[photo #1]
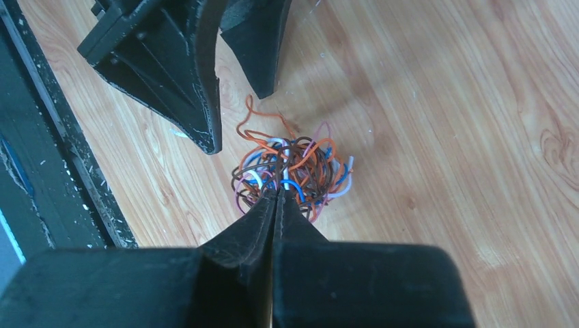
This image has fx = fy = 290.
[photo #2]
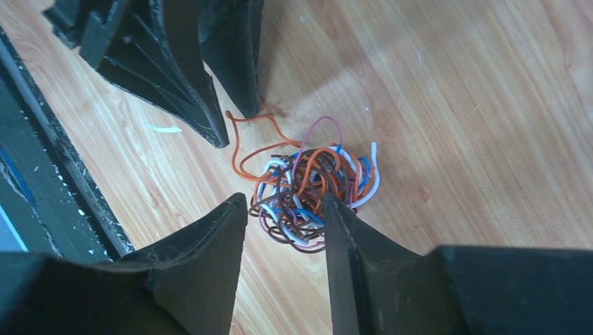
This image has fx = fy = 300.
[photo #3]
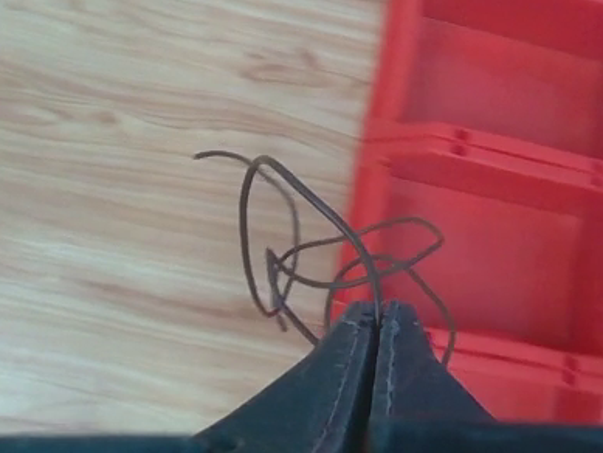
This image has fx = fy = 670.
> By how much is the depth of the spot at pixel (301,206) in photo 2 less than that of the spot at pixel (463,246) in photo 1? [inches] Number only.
1.9
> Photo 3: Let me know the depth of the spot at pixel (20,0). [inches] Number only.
18.9
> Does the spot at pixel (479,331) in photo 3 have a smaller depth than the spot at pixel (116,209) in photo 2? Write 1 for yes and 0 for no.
0
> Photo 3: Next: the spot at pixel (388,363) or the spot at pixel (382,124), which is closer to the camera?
spot at pixel (388,363)
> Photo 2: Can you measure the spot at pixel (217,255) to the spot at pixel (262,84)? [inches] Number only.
5.5
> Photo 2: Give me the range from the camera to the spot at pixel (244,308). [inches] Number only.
10.2
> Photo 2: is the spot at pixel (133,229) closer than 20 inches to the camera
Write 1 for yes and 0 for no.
1
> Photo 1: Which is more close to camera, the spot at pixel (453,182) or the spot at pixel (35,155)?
spot at pixel (453,182)
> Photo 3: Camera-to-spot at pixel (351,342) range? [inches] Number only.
4.5
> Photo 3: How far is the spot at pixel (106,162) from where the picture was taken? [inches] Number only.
18.3
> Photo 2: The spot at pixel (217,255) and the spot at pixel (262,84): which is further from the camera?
spot at pixel (262,84)
